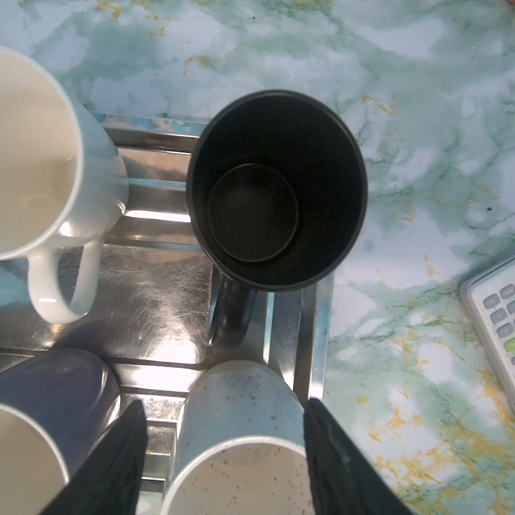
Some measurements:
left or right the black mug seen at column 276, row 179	right
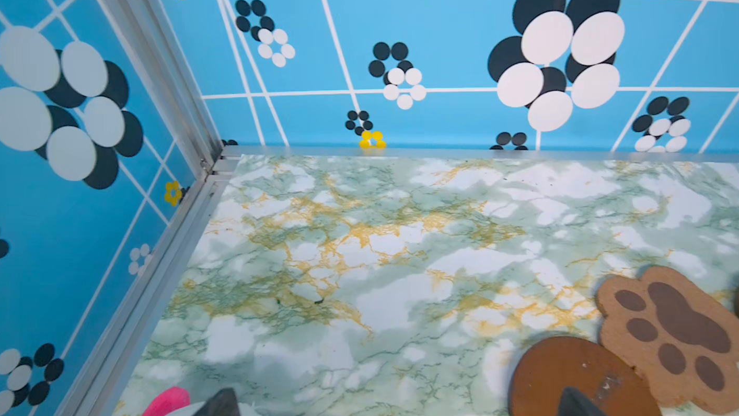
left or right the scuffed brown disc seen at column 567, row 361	right
